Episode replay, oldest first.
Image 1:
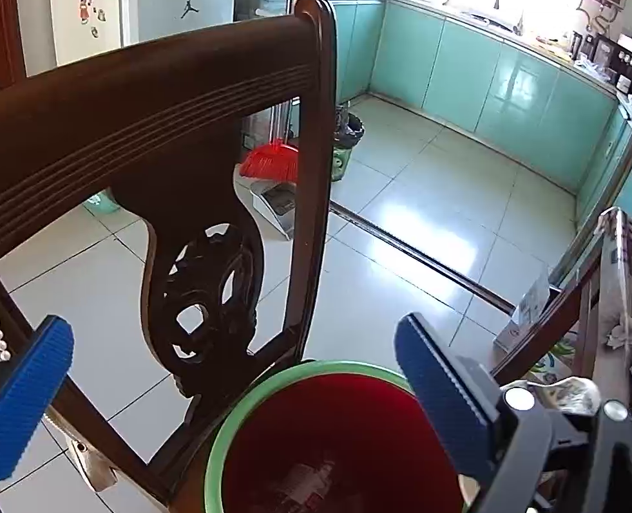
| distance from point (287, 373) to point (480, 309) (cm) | 124.2 |
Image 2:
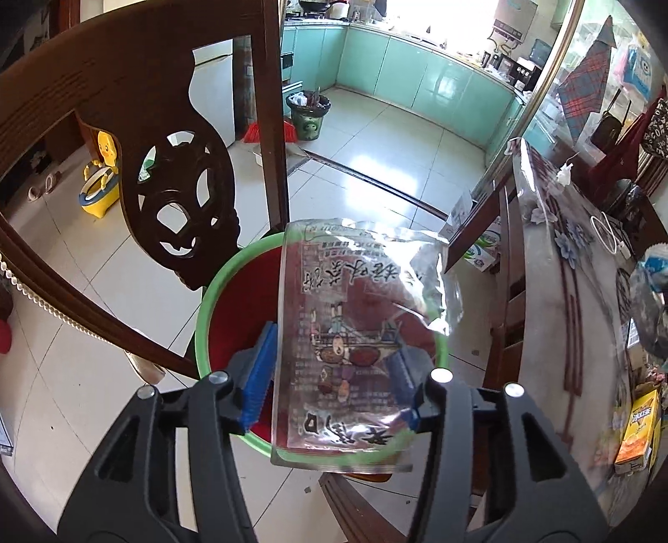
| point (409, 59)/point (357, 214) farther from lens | point (409, 59) |
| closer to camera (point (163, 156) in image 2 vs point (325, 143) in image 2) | point (163, 156) in image 2 |
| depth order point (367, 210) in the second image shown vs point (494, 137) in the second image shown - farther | point (494, 137) in the second image shown |
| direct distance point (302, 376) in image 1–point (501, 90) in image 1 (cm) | 249.4 |
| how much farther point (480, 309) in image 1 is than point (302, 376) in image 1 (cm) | 104.8 |
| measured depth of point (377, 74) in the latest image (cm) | 200.4 |
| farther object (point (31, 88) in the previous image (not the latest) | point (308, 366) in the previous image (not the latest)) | point (308, 366) in the previous image (not the latest) |
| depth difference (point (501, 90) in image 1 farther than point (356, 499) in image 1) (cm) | 174.5 |
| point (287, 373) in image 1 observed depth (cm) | 36.4 |
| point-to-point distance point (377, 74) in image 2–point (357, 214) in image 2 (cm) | 179.0 |
